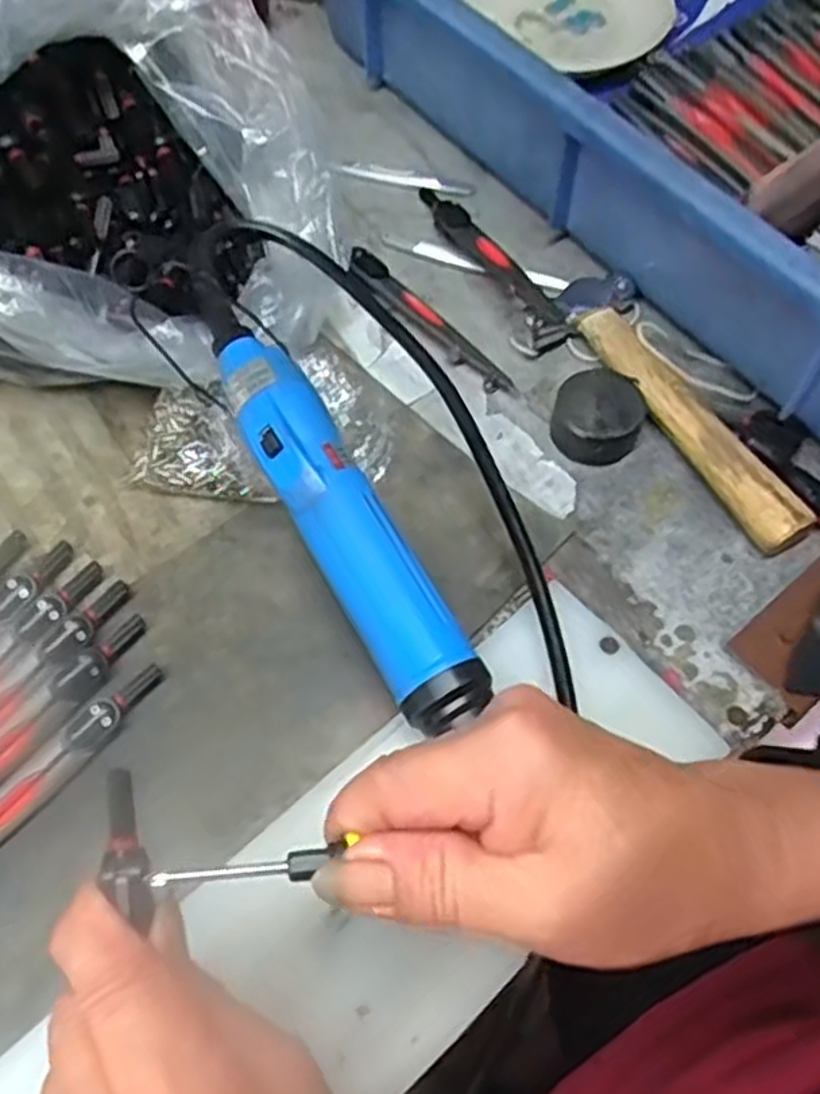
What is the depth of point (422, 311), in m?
0.419
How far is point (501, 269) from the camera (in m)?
0.423
